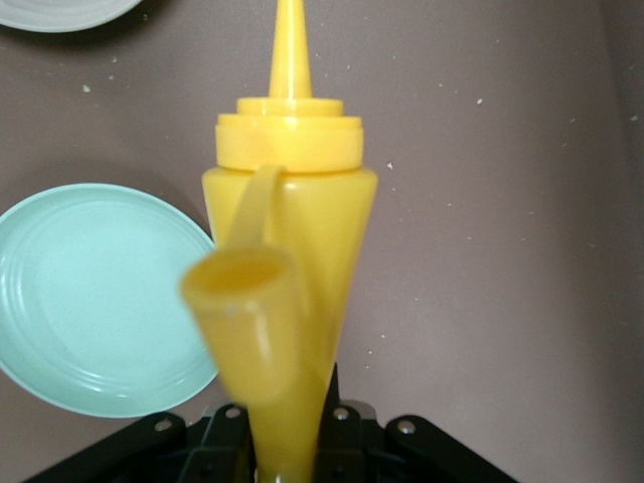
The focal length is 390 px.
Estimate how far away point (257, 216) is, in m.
0.095
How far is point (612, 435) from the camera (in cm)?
42.3
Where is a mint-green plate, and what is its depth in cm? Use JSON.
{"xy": [99, 336], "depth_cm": 33.2}
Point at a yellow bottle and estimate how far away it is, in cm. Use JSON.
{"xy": [316, 206], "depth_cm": 10.0}
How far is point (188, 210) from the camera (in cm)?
31.6
